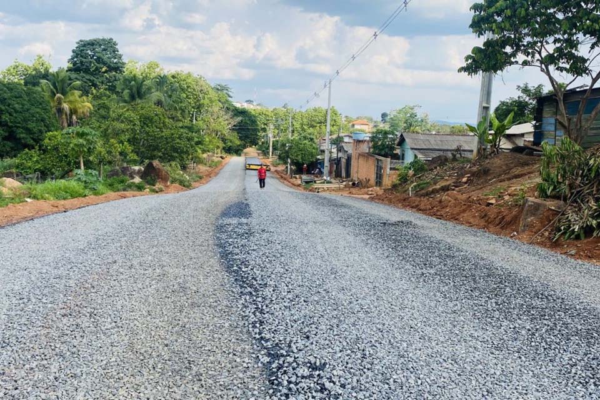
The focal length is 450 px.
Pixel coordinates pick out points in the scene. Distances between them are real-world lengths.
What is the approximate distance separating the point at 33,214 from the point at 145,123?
18008 millimetres

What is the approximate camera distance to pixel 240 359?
362 centimetres

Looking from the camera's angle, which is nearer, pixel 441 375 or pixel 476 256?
pixel 441 375

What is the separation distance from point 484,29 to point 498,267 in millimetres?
7628

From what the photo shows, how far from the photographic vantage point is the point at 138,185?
21891mm

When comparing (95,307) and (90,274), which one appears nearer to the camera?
(95,307)

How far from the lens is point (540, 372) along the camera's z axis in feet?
11.7

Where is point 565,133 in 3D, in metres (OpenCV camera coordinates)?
(7.56, -1.90, 12.70)

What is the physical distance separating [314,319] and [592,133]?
44.3 ft

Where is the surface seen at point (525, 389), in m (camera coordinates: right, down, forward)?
(1.68, 1.41, 3.32)

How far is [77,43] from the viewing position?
57156mm

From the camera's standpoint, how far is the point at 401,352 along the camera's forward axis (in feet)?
12.4

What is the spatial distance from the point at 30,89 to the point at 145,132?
11.1 m

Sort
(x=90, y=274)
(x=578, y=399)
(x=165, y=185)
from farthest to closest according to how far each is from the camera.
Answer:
1. (x=165, y=185)
2. (x=90, y=274)
3. (x=578, y=399)

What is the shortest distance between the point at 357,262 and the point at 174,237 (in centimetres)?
360

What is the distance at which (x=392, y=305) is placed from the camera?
4902mm

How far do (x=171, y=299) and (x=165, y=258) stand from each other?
6.02 feet

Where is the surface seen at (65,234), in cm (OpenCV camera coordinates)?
(-439, 65, 835)

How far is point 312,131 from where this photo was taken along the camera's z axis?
6669 centimetres

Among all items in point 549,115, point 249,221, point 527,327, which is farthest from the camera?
point 549,115

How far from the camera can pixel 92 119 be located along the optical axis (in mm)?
33094

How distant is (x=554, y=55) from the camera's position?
37.1ft

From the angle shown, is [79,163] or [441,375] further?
[79,163]
